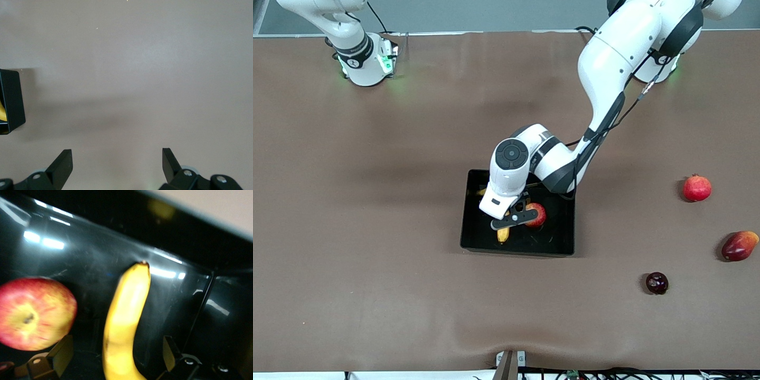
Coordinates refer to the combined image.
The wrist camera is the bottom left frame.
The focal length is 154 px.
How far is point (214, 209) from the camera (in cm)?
19.9
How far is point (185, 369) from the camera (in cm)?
9.8
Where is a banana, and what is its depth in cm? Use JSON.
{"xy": [126, 320], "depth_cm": 16.1}
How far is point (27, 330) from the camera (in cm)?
13.6
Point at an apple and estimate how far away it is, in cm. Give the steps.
Location: (33, 313)
Endpoints: (38, 278), (38, 350)
Span in the image = 350 − 278 = 72 px
Actual span ≈ 6.8 cm
Depth = focal length × actual span / span in the image = 154 × 6.8 / 72 = 14.5 cm
